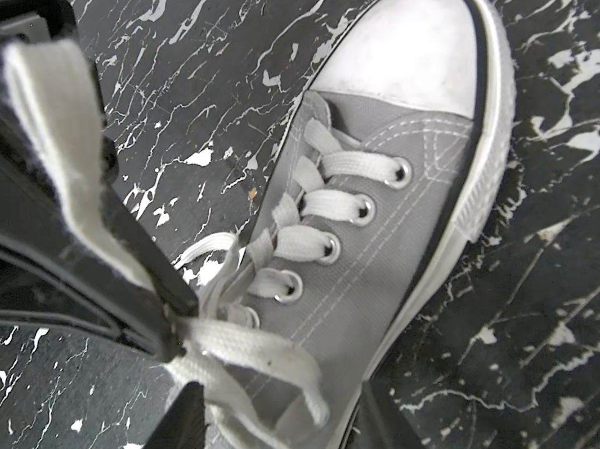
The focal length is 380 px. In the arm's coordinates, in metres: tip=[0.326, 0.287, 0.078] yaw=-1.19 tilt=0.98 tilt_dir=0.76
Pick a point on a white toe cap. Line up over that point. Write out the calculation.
White toe cap: pixel (402, 59)
Going straight down, the gripper lands at: (334, 397)
Offset right in the image: about 0.031 m
Offset up in the image: about 0.102 m
Image right, in the arm's axes = (cos(yaw), sin(yaw)) = (cos(-1.19), sin(-1.19)) = (0.372, -0.928)
Image up, in the arm's axes = (-sin(yaw), cos(yaw)) = (0.928, 0.372)
Move = offset right * image right + offset up * image up = 0.031 * (0.372, -0.928) + 0.102 * (0.928, 0.372) = (0.106, 0.009) m
Target = tip + move = (0.326, 0.287) + (0.106, 0.009) = (0.432, 0.296) m
Distance to move = sqrt(0.106^2 + 0.009^2) = 0.106 m
Lined up before moving (within 0.02 m)? 0.106 >= 0.02, so no
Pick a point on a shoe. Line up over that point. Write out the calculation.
Shoe: pixel (391, 162)
Going straight down, the gripper lands at: (334, 397)
Offset right in the image: about 0.024 m
Offset up in the image: about 0.065 m
Image right, in the arm's axes = (cos(yaw), sin(yaw)) = (cos(-1.19), sin(-1.19)) = (0.372, -0.928)
Image up, in the arm's axes = (-sin(yaw), cos(yaw)) = (0.928, 0.372)
Move = offset right * image right + offset up * image up = 0.024 * (0.372, -0.928) + 0.065 * (0.928, 0.372) = (0.069, 0.002) m
Target = tip + move = (0.326, 0.287) + (0.069, 0.002) = (0.395, 0.289) m
Distance to move = sqrt(0.069^2 + 0.002^2) = 0.069 m
Lined up before moving (within 0.02 m)? 0.069 >= 0.02, so no
